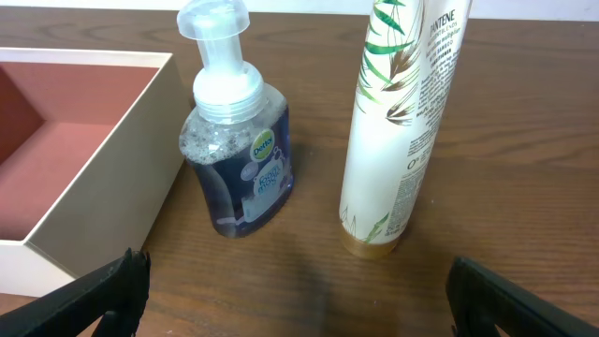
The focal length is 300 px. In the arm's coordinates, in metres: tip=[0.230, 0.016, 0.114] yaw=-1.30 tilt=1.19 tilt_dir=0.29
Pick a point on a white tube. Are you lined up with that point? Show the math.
White tube: pixel (402, 122)
Where the gripper would land if lowered vertically: below the picture
Gap right in the picture ≈ 0.049 m
Gap up in the picture ≈ 0.071 m
Picture right, in the arm's axes = (cos(yaw), sin(yaw)) = (cos(-1.30), sin(-1.30)) = (0.267, -0.964)
Picture up, in the arm's axes = (-sin(yaw), cos(yaw)) = (0.964, 0.267)
Move = gap right × picture right + gap up × picture up = 0.049 × (0.267, -0.964) + 0.071 × (0.964, 0.267) = (0.082, -0.028) m
New position = tip + move = (0.230, 0.016) + (0.082, -0.028) = (0.312, -0.012) m
Distance to move = √(0.082² + (-0.028)²) = 0.087 m
Lined up (within 0.02 m)? 0.087 ≥ 0.02, so no
